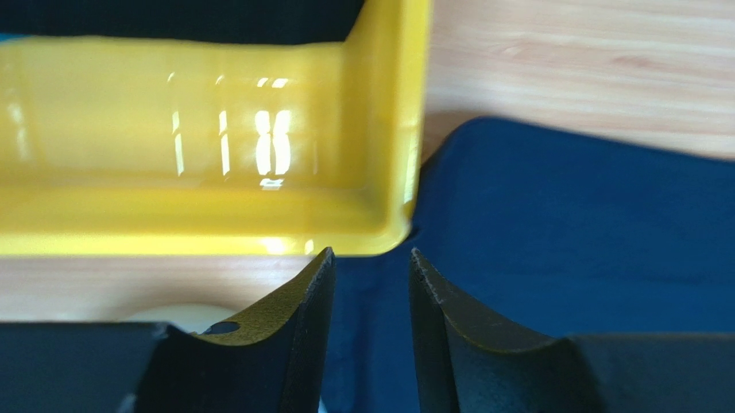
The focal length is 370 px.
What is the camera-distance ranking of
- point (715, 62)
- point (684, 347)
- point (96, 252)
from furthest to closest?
point (715, 62) > point (96, 252) > point (684, 347)

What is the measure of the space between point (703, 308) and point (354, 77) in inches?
13.06

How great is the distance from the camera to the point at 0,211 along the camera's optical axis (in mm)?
177

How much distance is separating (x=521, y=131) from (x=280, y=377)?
0.22 m

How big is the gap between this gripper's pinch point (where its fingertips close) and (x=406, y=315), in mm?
132

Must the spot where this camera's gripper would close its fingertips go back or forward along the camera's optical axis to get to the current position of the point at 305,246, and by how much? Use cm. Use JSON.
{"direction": "forward", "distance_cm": 2.6}

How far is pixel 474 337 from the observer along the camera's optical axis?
0.07 metres

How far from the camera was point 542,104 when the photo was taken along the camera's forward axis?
9.08 inches

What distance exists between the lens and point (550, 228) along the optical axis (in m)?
0.26

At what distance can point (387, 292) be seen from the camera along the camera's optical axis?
0.850 ft

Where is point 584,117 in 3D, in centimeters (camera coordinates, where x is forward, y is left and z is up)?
(23.7, -13.6, 5.9)

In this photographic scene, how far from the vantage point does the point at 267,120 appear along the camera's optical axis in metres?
0.21

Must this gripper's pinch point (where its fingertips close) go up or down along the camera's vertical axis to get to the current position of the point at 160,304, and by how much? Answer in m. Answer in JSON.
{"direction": "down", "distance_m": 0.043}

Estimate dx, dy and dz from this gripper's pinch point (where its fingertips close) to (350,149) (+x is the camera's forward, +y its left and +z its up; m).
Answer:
(0.075, 0.013, 0.055)

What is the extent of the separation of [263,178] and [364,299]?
10.6cm

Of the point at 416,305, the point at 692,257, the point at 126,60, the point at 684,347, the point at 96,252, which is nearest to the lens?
the point at 684,347

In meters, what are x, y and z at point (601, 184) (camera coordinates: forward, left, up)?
(0.252, -0.156, 0.017)

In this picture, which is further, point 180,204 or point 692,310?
point 692,310

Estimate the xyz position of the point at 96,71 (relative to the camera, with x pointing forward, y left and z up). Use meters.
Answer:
(0.195, 0.146, 0.074)

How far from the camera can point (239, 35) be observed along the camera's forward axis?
0.19m

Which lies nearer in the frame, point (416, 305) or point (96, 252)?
point (416, 305)

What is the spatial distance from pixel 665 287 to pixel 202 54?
36.2cm

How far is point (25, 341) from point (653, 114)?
12.15 inches

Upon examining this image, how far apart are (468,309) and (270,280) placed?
0.18 m

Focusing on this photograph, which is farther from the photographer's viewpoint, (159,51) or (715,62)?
(715,62)

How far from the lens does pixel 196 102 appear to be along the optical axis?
20.6cm

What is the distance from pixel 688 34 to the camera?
227 mm
